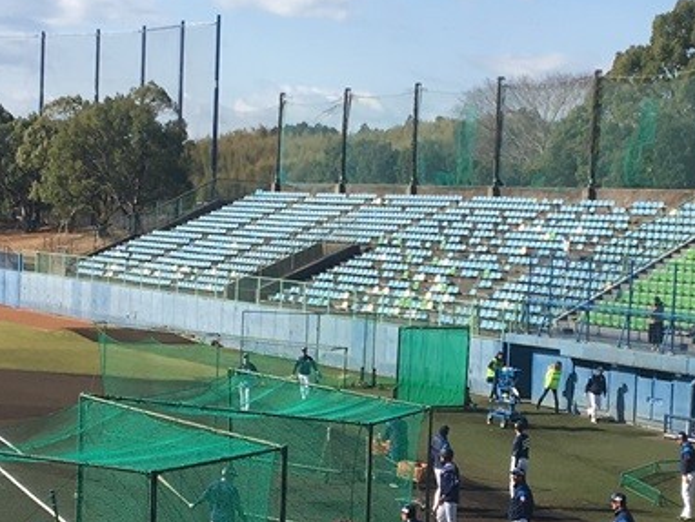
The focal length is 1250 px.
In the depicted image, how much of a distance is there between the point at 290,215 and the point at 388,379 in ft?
72.9

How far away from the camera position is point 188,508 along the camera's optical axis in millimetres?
16638

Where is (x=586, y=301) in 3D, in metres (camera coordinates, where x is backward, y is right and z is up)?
(-36.91, 7.09, -1.19)

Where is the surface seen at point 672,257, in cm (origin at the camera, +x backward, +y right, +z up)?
(-4004, 1044, 12)

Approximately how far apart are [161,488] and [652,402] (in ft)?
62.9

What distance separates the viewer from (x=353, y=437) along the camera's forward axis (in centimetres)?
1974

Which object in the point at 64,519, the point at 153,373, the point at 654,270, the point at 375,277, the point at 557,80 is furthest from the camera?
the point at 557,80

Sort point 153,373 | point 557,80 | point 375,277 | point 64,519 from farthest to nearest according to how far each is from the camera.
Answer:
point 557,80
point 375,277
point 153,373
point 64,519

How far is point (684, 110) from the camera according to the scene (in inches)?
1967

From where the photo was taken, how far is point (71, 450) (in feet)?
67.3

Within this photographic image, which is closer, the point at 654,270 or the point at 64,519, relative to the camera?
the point at 64,519

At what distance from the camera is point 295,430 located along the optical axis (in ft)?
64.7

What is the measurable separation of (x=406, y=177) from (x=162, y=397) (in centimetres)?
3589

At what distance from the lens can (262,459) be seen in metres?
15.5

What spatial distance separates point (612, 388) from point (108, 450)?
65.7 feet

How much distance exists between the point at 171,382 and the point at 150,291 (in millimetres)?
20000

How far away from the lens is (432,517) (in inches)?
793

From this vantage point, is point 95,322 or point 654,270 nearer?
point 654,270

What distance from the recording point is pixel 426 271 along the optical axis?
4585cm

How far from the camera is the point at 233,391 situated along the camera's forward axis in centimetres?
2328

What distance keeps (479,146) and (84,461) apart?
150 feet

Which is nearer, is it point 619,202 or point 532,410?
point 532,410

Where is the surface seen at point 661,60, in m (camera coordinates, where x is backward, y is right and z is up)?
(-78.19, 19.61, 12.50)
